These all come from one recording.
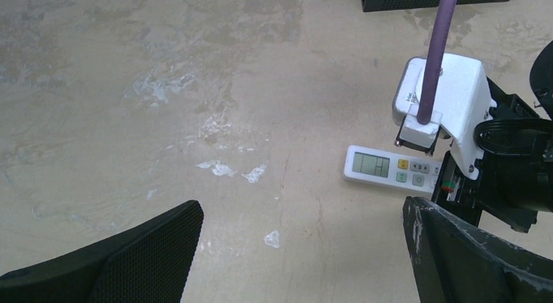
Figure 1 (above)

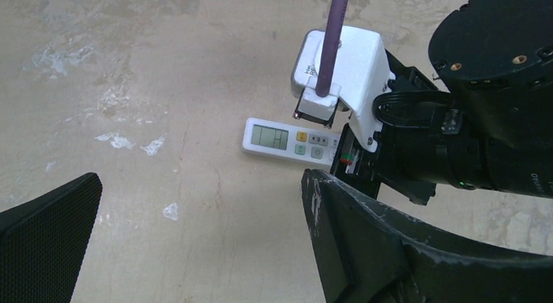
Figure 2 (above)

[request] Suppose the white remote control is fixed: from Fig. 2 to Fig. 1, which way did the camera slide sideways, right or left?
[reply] Left.
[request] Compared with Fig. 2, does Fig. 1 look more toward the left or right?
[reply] Left.
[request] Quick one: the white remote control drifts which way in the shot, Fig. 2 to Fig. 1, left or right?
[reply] Right.
